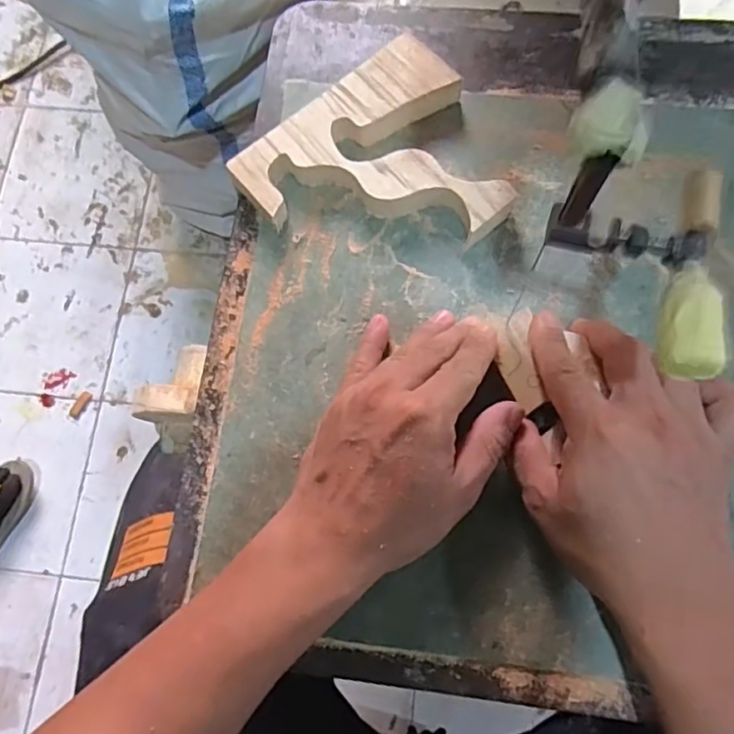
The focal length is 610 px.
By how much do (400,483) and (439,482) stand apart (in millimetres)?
19

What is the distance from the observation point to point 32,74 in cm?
125.7

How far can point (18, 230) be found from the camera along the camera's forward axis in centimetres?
117.9

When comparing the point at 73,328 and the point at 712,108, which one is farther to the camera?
the point at 73,328

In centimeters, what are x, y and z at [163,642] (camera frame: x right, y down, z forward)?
(-9.7, 13.1, 29.0)

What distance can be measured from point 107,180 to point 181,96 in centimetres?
54.9

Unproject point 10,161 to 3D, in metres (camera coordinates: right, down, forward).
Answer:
(-0.709, -0.409, 1.209)

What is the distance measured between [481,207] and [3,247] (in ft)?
3.657

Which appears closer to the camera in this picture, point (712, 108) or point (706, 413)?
point (706, 413)

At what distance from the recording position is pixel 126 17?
63.1 cm

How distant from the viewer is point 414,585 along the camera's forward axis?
0.340 m

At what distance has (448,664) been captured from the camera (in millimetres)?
332

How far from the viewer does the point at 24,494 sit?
1.017 metres

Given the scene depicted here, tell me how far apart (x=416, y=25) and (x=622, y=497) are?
1.225 feet

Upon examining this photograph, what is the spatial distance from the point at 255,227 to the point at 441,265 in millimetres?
129

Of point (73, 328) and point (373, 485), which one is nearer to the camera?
point (373, 485)

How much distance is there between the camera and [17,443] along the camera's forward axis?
42.09 inches

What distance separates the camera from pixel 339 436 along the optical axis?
311 mm

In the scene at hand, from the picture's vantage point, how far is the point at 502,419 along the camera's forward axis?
326 millimetres

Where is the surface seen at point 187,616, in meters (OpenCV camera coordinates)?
(-0.087, 0.121, 0.296)

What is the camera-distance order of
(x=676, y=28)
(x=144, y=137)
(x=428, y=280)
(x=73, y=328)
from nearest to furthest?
(x=428, y=280) < (x=676, y=28) < (x=144, y=137) < (x=73, y=328)

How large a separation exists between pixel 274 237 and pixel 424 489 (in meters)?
0.202

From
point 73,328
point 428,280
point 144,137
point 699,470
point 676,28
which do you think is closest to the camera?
point 699,470
